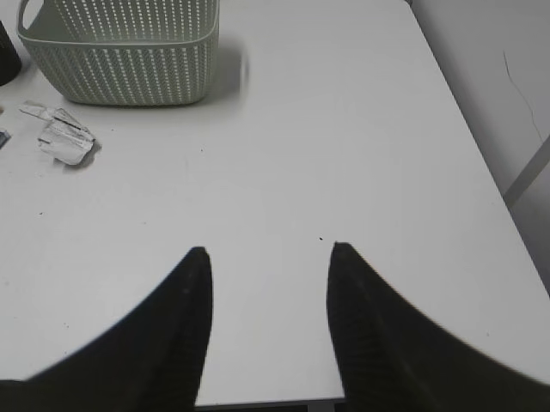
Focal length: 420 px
To bring the tool in line with the sage-green perforated basket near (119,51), nudge it left.
The approach-axis offset between the TCP and the sage-green perforated basket is 34.5 cm.
